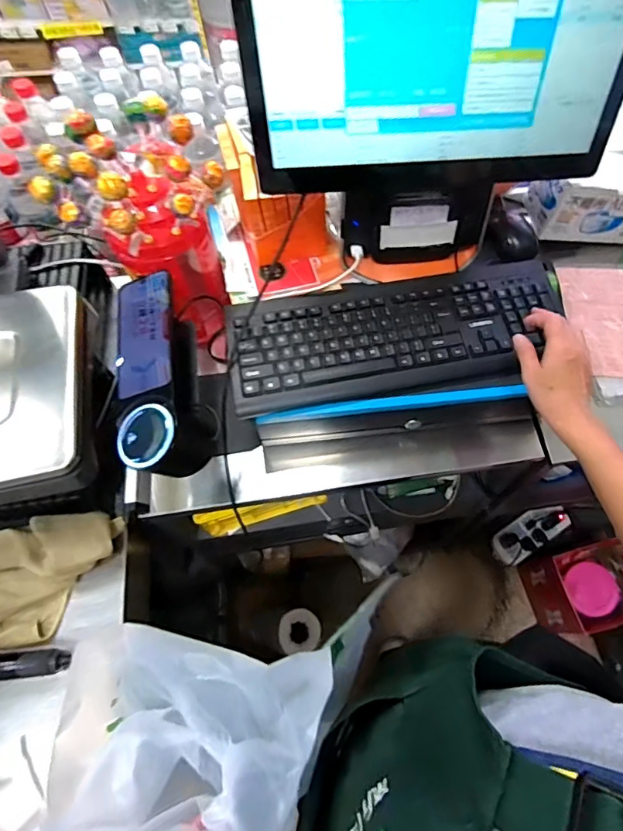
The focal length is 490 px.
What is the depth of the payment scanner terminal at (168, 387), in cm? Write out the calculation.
Edges: (159, 272), (171, 477)
Actual size ≈ 24.4 cm
Size in the image = √((171 − 159)² + (477 − 272)²) = 205 px
Distance = focal length × actual size ÷ size in the image = 490 × 24.4 ÷ 205 = 58.3 cm
